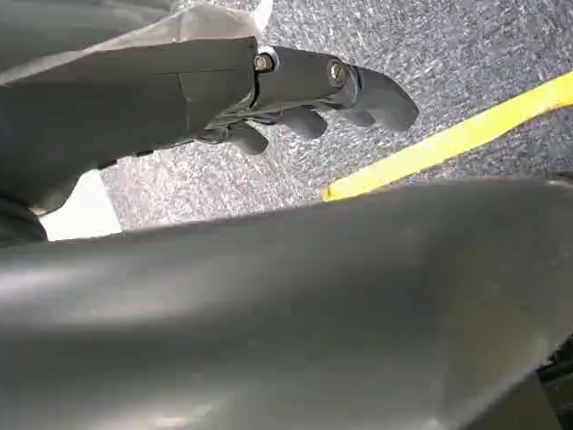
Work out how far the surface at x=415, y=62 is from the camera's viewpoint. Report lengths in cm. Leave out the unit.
61.5

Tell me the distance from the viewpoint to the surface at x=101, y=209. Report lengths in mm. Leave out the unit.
1661

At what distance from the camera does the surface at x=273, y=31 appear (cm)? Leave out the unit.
80.3

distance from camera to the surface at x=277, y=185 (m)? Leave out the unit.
0.926

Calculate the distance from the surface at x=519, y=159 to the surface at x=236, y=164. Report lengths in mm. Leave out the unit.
663

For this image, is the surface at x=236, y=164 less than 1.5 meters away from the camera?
yes

